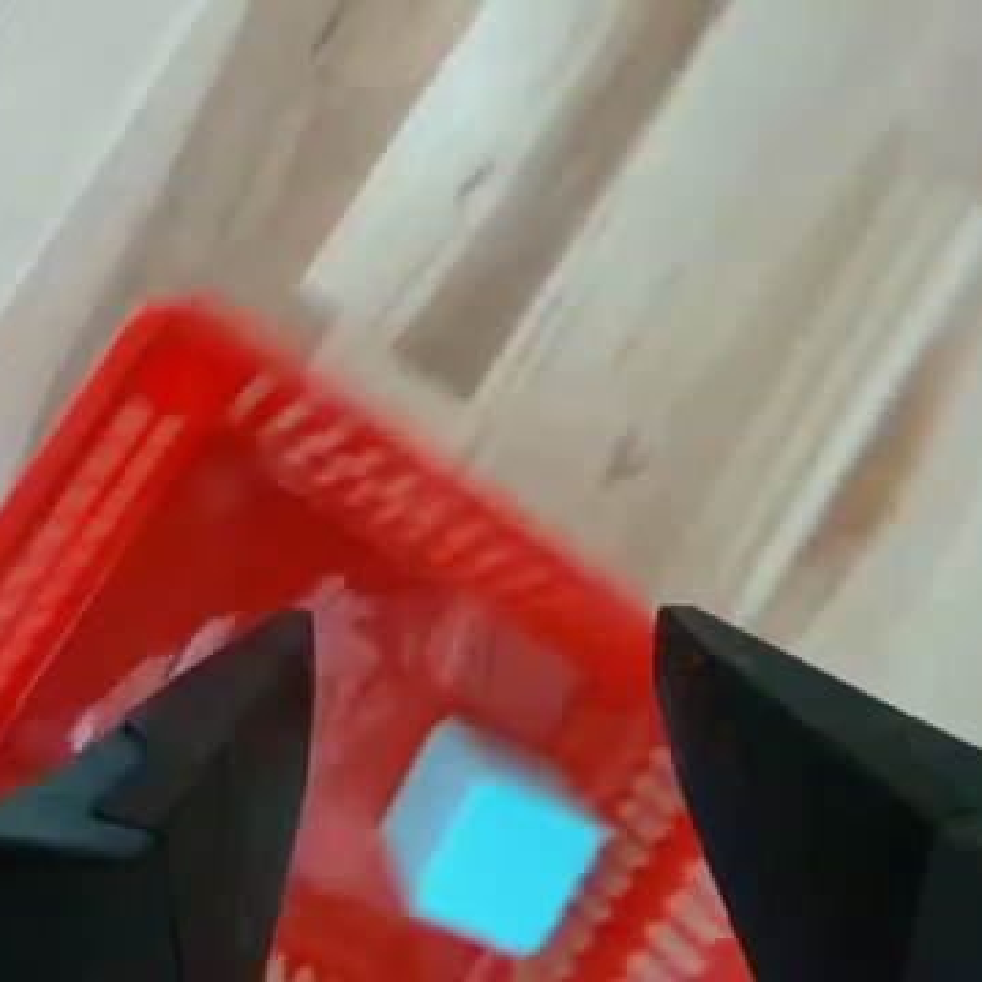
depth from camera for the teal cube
17 cm

